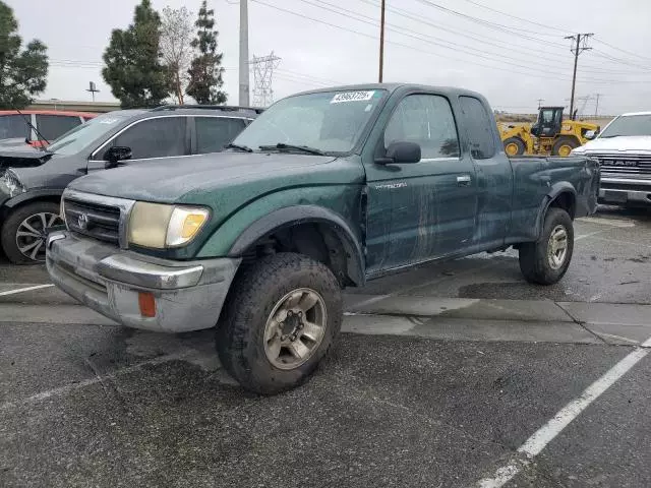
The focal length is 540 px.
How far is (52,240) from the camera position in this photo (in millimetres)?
3568

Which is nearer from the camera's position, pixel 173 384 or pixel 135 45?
pixel 173 384

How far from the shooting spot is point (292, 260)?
125 inches

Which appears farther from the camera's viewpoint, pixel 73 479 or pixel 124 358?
pixel 124 358

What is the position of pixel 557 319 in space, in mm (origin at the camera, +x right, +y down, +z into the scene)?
(2055, 670, 4758)

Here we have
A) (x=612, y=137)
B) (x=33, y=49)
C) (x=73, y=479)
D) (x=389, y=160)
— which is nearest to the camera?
(x=73, y=479)

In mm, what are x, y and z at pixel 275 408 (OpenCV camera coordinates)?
(-286, 934, 3059)

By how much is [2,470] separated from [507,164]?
4.31 meters

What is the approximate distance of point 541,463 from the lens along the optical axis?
256 centimetres

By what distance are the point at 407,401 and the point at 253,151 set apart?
84.5 inches

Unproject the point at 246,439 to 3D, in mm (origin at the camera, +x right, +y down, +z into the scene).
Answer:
(-400, 994, 2732)

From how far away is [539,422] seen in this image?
2.94 m

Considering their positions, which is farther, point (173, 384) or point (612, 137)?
point (612, 137)

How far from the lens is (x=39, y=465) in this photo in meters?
2.47

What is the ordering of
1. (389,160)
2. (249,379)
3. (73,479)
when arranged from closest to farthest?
1. (73,479)
2. (249,379)
3. (389,160)

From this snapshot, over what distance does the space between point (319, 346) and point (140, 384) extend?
113 centimetres

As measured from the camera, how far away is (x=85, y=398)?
3.12m

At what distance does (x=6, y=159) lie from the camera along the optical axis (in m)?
6.20

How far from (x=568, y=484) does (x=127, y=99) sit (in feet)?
108

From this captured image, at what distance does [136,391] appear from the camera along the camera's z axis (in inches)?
126

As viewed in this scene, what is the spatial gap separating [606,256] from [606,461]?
550cm

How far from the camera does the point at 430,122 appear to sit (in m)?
4.29

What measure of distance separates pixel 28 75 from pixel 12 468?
30022mm
